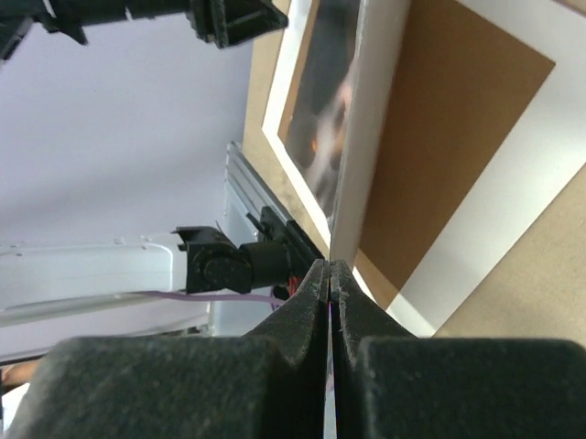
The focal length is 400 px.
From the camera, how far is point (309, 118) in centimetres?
48.0

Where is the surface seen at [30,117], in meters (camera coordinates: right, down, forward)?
(-0.376, -0.147, 0.612)

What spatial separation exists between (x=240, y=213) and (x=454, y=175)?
49.1 cm

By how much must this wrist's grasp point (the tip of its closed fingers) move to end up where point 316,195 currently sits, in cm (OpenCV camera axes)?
(1.5, -4.7, 33.2)

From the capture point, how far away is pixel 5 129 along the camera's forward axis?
1.997ft

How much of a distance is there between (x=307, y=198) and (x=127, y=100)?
34.9 centimetres

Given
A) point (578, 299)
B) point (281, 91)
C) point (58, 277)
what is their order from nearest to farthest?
point (578, 299)
point (58, 277)
point (281, 91)

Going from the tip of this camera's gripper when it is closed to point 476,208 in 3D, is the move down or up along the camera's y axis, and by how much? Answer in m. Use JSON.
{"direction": "up", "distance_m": 0.025}

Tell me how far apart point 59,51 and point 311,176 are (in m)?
0.399

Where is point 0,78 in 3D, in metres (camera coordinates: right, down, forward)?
(-0.389, -0.189, 0.574)

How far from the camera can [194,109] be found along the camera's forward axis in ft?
2.282

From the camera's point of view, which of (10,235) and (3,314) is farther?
(3,314)

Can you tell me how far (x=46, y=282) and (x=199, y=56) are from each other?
41.2cm

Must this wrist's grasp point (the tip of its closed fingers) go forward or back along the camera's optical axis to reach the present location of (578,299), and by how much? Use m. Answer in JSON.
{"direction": "forward", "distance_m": 0.065}

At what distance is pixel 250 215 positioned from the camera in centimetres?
66.3

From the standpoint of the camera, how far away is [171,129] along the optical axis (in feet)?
2.296

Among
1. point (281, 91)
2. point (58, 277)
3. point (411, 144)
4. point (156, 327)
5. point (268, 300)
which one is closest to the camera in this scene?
point (411, 144)

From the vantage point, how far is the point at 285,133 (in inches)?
21.43

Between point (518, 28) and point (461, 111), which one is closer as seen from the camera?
point (518, 28)

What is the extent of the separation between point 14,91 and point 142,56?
6.92 inches

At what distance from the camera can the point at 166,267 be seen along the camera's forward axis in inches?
18.02

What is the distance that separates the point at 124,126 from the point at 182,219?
0.210m

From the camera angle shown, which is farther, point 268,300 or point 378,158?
point 268,300

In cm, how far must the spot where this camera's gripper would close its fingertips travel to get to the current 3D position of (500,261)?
17.0

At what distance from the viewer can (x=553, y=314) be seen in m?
0.229

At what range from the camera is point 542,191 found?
8.95 inches

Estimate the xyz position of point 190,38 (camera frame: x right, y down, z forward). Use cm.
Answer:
(-15.5, -27.8, 63.2)
